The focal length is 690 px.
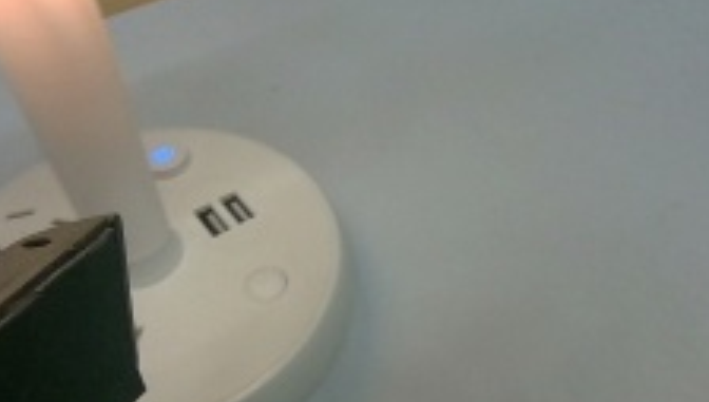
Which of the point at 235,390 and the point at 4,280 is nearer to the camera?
the point at 4,280

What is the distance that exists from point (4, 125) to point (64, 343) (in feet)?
0.804

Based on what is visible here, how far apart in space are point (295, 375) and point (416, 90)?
157 millimetres

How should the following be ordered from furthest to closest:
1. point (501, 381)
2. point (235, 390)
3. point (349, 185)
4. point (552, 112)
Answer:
point (552, 112) → point (349, 185) → point (501, 381) → point (235, 390)

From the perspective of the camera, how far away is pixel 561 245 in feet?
0.780

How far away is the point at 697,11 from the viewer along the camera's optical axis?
1.119 feet

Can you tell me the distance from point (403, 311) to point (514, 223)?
0.185ft

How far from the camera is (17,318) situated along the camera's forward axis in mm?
70

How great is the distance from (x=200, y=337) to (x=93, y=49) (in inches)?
3.06

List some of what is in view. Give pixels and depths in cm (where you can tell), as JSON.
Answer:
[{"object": "slim white stem", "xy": [68, 74], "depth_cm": 14.5}, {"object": "small blue light", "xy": [163, 156]}, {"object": "shallow round button", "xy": [267, 283], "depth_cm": 19.5}]

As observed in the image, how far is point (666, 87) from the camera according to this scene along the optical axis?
0.299 meters

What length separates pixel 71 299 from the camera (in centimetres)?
7.9

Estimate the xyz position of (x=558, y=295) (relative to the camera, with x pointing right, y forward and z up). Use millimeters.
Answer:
(68, 223, -31)

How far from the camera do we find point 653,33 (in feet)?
1.078

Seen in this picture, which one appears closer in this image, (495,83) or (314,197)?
(314,197)

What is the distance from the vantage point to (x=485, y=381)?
20.3cm

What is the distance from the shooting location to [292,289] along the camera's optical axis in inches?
7.61

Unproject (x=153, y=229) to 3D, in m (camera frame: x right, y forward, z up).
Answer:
(-0.053, 0.188, -0.008)
